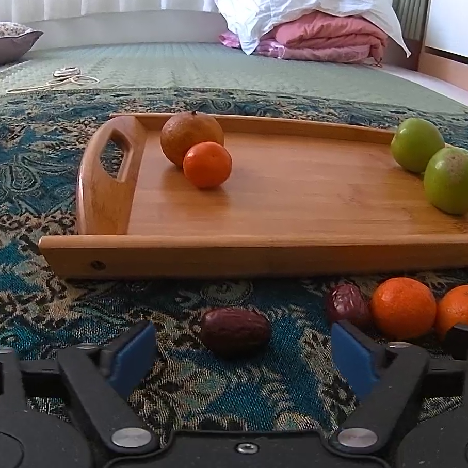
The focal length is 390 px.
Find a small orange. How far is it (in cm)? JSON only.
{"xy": [207, 164], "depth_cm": 27.3}
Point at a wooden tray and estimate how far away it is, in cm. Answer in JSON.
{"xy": [316, 197], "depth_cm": 29.6}
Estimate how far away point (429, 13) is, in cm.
145.0
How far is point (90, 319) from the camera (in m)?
0.172
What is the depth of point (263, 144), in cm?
38.8
